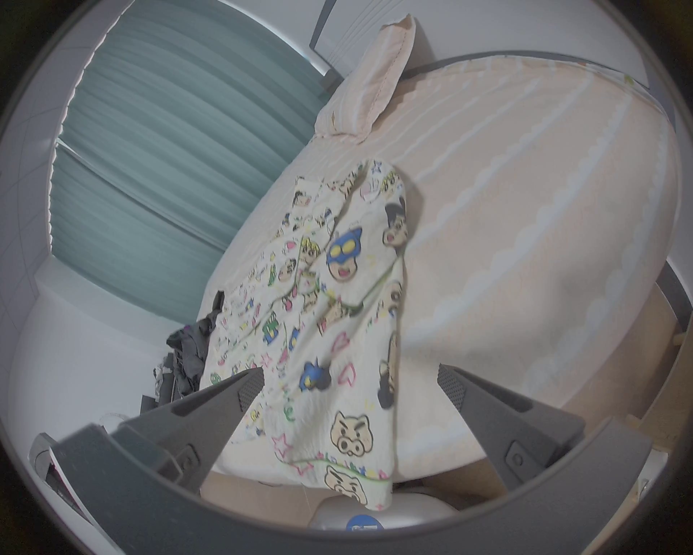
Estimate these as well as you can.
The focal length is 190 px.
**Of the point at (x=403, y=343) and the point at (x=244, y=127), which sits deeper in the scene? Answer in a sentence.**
Of the point at (x=403, y=343) and the point at (x=244, y=127), the one with the larger depth is the point at (x=244, y=127).

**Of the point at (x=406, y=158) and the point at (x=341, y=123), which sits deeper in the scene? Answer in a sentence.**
Of the point at (x=406, y=158) and the point at (x=341, y=123), the one with the larger depth is the point at (x=341, y=123).

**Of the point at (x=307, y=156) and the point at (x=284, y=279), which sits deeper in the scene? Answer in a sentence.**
Of the point at (x=307, y=156) and the point at (x=284, y=279), the one with the larger depth is the point at (x=307, y=156).

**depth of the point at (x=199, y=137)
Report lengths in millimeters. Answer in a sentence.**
The camera sees the point at (x=199, y=137) at a depth of 970 millimetres.

